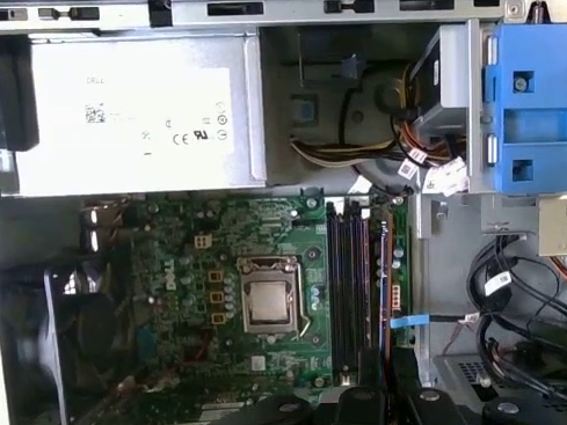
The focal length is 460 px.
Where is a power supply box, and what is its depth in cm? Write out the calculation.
Location: (130, 122)
Edge pixels: (37, 119), (258, 112)
Size in the image = sqrt((258 - 37)**2 + (119 - 112)**2) = 221 px
True size ~ 11.4 cm
Distance from the camera = focal length * true size / size in the image = 460 * 11.4 / 221 = 23.7 cm
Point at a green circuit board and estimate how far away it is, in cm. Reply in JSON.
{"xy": [187, 319], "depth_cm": 39.5}
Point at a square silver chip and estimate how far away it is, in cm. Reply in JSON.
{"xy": [266, 303], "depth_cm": 38.9}
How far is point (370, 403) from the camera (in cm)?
11.4
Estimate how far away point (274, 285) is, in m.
0.387
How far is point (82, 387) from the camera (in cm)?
27.5
